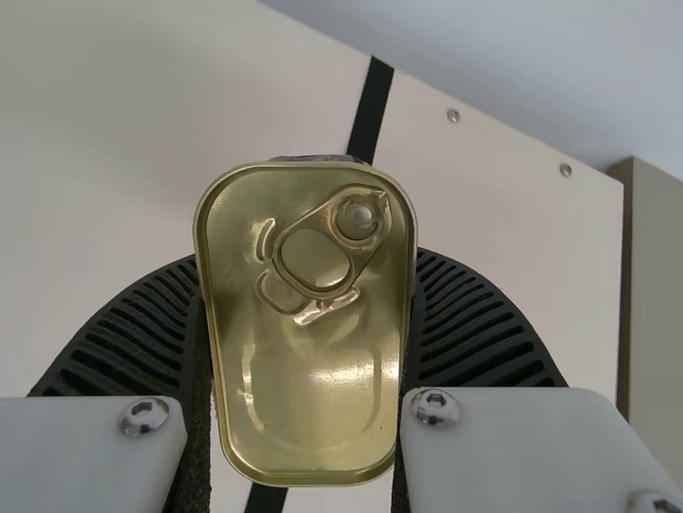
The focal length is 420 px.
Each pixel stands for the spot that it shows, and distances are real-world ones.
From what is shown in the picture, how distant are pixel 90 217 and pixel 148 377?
23.0cm

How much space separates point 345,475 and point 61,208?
0.25 metres

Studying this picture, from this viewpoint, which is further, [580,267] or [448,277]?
[580,267]

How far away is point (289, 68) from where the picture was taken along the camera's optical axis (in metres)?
0.34

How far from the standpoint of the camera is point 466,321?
9.0 centimetres

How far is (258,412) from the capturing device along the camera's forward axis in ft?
0.35

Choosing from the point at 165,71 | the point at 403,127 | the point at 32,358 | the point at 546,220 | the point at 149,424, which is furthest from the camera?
the point at 546,220

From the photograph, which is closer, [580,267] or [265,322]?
[265,322]

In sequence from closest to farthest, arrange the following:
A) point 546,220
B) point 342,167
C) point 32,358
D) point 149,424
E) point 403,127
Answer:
point 149,424 → point 342,167 → point 32,358 → point 403,127 → point 546,220

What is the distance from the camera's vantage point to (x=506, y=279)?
37.6cm

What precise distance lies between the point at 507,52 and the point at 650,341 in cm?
32.8

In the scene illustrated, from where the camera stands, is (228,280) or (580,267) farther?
(580,267)

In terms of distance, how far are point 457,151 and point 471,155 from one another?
0.051ft

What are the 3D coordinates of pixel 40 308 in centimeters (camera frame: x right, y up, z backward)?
(-17.8, -3.1, -24.5)

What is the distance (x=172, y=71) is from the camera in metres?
0.30

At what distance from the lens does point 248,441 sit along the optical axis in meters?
0.11

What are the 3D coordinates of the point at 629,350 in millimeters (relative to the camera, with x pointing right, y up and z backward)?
(290, -95, -419)

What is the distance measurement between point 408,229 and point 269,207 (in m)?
0.03

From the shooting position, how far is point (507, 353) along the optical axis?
8.1cm

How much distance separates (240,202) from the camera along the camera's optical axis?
9.5 centimetres

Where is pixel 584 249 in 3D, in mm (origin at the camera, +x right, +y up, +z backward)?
(245, 7, -422)

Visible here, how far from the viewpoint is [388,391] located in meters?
0.10

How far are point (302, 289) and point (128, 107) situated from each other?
0.26 meters
